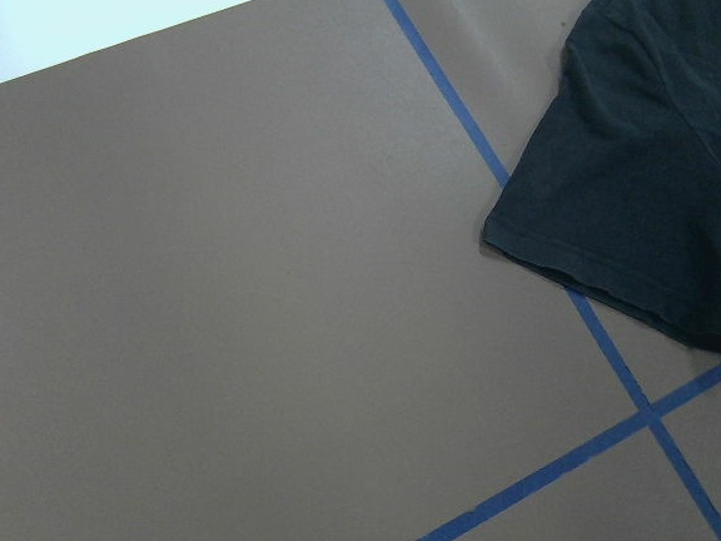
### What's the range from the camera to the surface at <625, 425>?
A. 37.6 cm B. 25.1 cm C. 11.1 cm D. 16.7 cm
A.

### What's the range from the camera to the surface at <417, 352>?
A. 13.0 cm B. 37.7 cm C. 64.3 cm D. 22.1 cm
B.

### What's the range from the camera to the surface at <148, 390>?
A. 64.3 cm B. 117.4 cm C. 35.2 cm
C.

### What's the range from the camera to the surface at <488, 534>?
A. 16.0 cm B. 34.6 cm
B.

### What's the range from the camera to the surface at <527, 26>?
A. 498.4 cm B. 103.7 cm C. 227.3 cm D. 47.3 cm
D.

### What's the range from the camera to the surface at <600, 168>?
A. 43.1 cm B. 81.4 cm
A.

